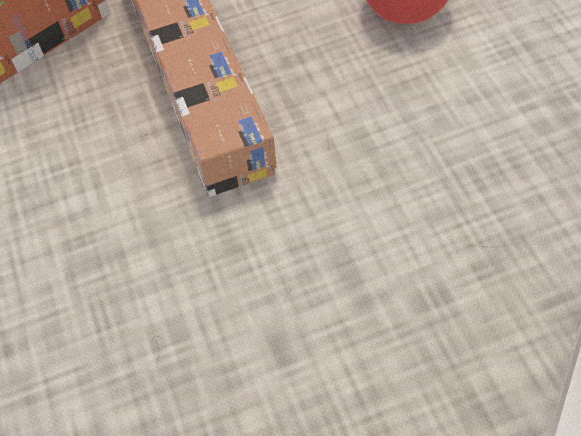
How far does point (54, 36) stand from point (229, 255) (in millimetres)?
209

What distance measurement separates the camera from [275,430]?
1.330ft

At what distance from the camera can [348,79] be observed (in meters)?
0.522

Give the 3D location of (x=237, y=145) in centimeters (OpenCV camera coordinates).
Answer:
(-3.0, -4.1, 45.1)

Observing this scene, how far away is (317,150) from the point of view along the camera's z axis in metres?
0.494

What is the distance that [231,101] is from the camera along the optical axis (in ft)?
1.535

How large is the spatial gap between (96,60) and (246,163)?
15.2cm

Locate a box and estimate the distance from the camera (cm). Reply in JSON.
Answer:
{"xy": [198, 66], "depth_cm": 48.3}

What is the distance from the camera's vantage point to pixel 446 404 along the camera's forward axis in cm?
40.9

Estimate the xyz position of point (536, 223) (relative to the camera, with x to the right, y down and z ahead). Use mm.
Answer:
(138, 3, 461)

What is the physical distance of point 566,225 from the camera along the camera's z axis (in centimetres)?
45.9

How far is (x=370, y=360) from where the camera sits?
16.64 inches

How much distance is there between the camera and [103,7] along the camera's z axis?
0.554 metres
